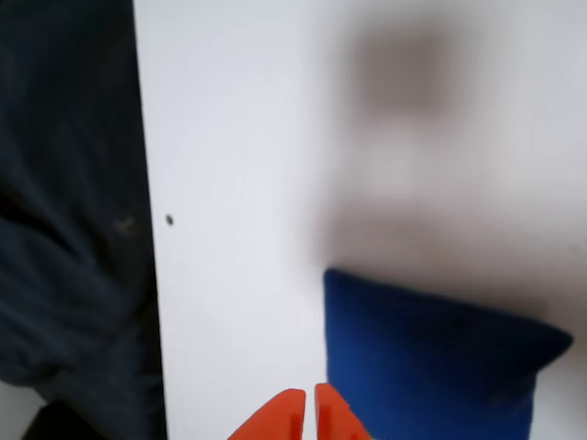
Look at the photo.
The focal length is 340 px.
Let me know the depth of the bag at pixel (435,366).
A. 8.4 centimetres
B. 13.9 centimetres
B. 13.9 centimetres
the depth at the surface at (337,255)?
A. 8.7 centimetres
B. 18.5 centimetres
B. 18.5 centimetres
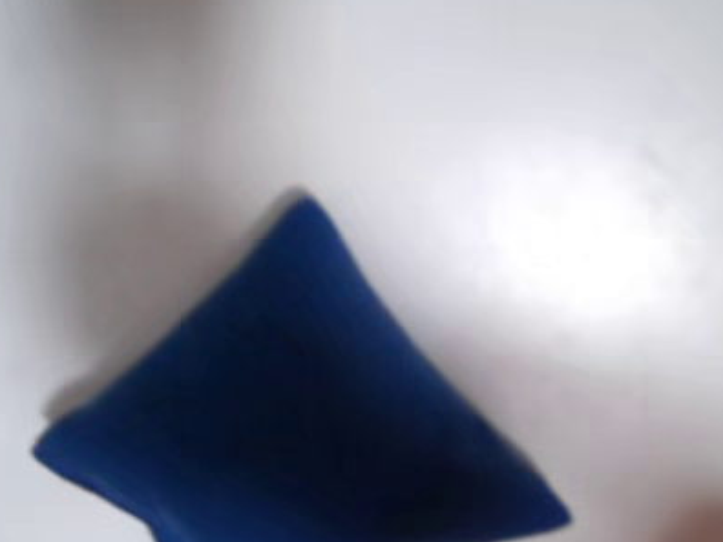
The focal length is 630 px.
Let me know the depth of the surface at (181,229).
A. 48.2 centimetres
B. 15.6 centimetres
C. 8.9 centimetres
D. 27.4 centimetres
B. 15.6 centimetres
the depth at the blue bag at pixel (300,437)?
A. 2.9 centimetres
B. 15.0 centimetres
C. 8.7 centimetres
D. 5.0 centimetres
B. 15.0 centimetres
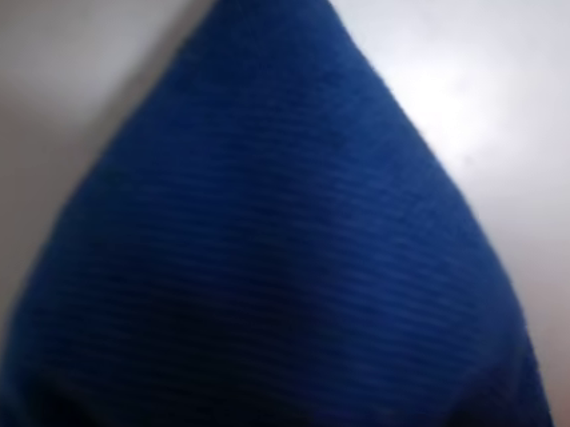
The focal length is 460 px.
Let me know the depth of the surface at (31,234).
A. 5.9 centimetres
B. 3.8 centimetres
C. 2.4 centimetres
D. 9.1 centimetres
D. 9.1 centimetres
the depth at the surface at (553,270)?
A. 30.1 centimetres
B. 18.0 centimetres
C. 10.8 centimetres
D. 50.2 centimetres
C. 10.8 centimetres
